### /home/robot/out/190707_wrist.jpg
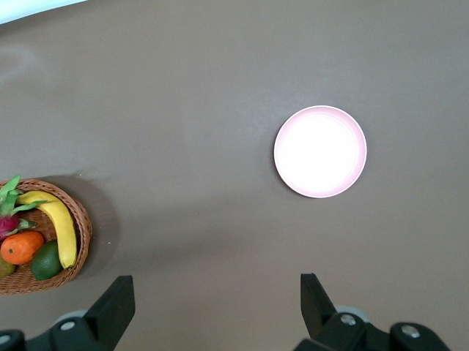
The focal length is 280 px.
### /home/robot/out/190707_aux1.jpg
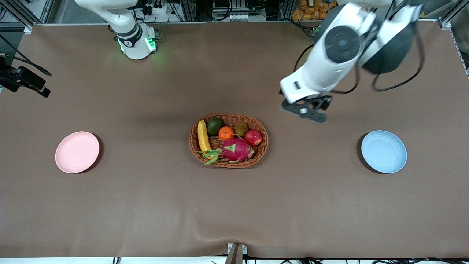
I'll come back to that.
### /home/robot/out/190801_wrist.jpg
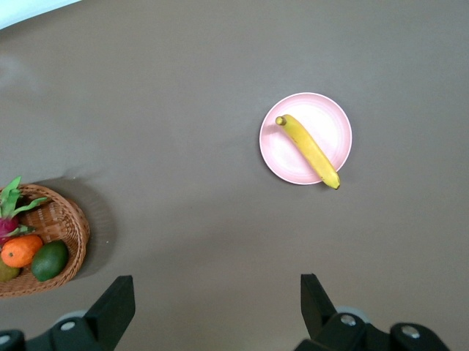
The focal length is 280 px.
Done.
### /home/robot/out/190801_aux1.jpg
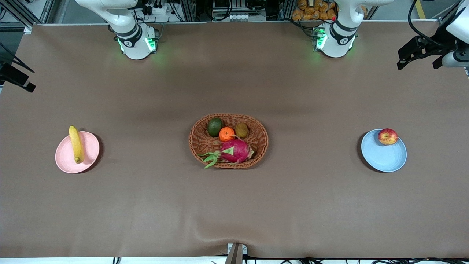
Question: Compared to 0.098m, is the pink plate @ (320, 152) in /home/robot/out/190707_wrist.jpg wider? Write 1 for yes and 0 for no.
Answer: 1

